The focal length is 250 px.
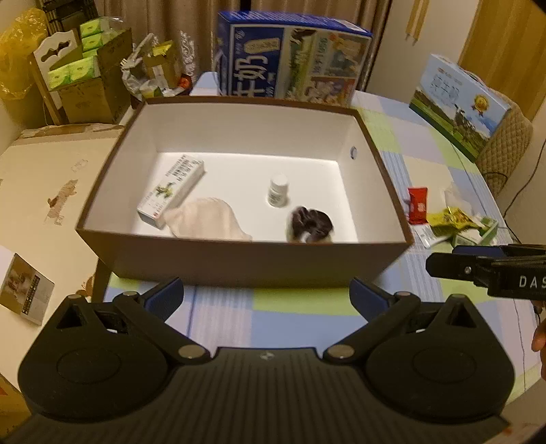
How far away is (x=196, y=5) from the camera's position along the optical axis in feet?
3.542

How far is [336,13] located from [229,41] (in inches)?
49.36

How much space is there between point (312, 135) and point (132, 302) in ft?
1.268

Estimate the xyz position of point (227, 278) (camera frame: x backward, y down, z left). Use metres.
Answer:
(-0.276, 0.070, 0.044)

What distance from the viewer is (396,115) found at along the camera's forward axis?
0.612m

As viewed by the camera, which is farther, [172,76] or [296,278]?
[172,76]

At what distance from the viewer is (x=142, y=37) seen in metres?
1.205

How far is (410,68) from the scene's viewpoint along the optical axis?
2.809ft

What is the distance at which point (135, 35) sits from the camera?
1.182 m

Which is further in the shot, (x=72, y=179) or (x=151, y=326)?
(x=72, y=179)

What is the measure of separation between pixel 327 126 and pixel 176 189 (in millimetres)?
256

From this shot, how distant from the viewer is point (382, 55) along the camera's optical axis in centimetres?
113.3

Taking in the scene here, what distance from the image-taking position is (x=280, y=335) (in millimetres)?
271

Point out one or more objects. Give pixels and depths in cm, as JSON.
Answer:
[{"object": "small white bottle", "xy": [278, 191], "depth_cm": 35.6}, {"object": "pale cloth", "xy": [204, 222], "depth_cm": 29.6}, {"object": "red sachet", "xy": [418, 206], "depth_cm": 38.5}, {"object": "big blue milk carton", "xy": [290, 58], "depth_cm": 37.9}, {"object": "brown box", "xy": [239, 263], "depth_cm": 24.1}, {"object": "dark scrunchie", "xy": [310, 227], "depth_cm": 33.1}]

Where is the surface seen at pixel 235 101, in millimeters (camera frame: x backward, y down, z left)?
(-352, -171, 46)

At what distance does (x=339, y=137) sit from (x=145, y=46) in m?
1.028

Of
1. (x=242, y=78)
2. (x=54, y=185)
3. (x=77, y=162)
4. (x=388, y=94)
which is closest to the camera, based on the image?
(x=242, y=78)

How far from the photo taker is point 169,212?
30.4 cm
